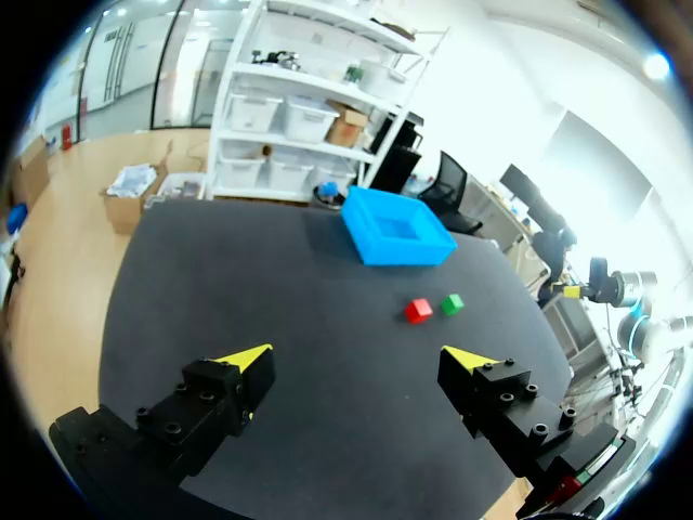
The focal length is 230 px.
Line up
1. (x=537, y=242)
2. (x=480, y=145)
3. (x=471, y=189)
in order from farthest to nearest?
(x=471, y=189)
(x=480, y=145)
(x=537, y=242)

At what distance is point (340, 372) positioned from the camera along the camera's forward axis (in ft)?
0.863

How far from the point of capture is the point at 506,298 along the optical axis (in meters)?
0.597

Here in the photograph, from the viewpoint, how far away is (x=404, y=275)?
0.454 meters

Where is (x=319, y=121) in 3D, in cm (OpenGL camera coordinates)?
(-21.2, 83.3, -113.0)

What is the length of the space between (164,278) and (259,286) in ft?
0.465

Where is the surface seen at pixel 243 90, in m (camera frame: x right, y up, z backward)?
(-0.652, 1.005, -0.904)

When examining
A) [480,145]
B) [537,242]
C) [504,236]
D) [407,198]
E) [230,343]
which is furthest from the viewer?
[504,236]

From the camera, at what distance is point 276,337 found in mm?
258

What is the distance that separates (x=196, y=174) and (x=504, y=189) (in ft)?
11.868

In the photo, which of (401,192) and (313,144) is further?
(401,192)

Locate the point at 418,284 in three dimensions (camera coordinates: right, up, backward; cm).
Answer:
(12.6, -3.9, -45.3)

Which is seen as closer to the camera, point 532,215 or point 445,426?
point 445,426

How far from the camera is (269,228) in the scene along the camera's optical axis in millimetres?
380

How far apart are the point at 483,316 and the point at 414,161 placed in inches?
63.21

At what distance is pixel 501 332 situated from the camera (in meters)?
0.471

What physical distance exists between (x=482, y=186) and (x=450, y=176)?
3.892 feet

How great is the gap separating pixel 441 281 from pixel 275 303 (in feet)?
1.205

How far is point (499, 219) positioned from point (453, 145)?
1276mm

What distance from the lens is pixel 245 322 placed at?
250 millimetres

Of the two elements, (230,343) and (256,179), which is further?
(256,179)

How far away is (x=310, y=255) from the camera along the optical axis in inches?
15.04

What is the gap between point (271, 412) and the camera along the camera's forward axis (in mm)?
198
